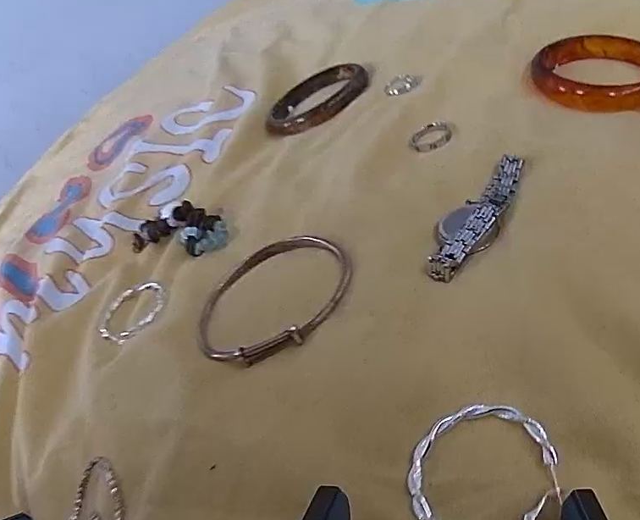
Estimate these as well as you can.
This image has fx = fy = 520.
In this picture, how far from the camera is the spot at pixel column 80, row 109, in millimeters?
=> 1525mm
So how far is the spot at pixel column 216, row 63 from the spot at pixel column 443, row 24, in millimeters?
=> 265mm
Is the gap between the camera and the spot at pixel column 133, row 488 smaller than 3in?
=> no
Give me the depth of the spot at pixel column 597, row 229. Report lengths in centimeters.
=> 16.3cm
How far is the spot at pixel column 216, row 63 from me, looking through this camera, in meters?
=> 0.529m
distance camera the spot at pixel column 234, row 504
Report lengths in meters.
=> 0.147m
